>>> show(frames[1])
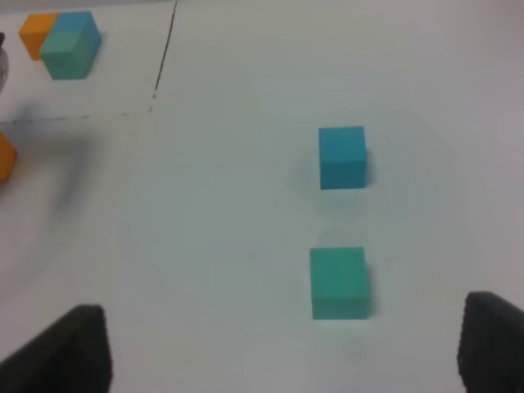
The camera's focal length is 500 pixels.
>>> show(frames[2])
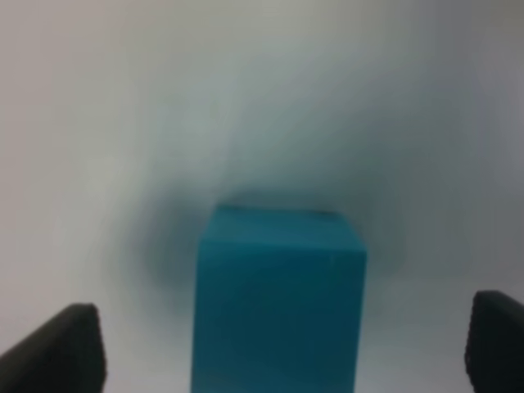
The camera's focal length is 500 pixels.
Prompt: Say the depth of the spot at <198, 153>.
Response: 6 inches

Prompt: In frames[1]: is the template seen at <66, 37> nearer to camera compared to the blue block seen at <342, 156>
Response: nope

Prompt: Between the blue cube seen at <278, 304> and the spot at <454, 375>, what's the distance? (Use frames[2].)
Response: 3 inches

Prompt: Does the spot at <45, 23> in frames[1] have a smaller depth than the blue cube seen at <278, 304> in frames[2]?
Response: nope

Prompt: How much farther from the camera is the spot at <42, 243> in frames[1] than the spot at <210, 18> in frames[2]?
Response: 10 inches

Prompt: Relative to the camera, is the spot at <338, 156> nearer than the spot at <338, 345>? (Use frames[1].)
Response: nope

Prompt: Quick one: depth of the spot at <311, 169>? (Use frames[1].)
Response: 17 inches

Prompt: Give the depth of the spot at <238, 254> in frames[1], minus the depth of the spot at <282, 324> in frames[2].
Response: 10 inches

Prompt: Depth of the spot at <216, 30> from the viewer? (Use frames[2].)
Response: 6 inches

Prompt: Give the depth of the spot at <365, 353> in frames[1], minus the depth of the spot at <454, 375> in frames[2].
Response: 6 inches

